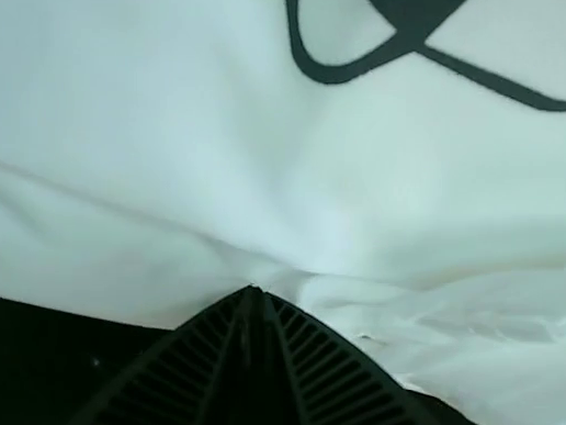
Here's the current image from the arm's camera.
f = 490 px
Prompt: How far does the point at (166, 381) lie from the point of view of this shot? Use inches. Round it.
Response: Approximately 4 in.

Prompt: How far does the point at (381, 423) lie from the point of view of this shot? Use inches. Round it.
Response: Approximately 3 in.

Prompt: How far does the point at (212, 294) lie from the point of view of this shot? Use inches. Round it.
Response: Approximately 5 in.

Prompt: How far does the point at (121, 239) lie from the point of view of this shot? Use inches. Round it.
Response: Approximately 5 in.

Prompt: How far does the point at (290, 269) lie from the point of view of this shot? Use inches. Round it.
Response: Approximately 5 in.

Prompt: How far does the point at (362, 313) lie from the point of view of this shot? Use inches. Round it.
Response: Approximately 5 in.

